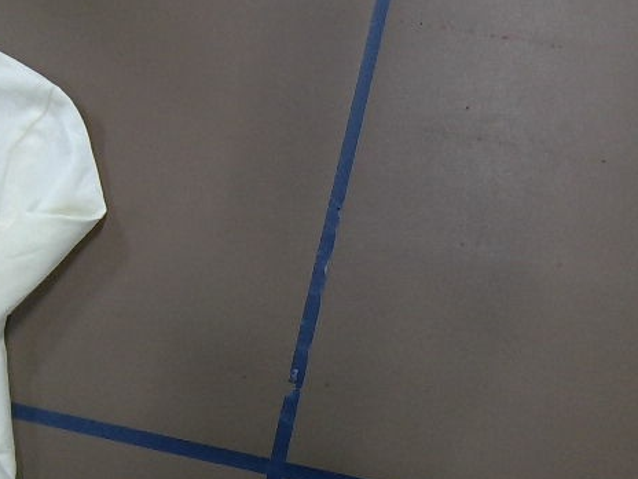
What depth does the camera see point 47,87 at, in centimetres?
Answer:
About 47.2 centimetres from the camera.
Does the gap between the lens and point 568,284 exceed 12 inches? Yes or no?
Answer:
yes
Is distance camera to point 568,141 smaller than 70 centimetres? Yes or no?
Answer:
yes
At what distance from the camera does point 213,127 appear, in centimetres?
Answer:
Close to 46.2 centimetres.
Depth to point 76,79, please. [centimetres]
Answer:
48.1 centimetres from the camera.
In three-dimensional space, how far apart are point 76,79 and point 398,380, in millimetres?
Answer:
They're about 317 millimetres apart.
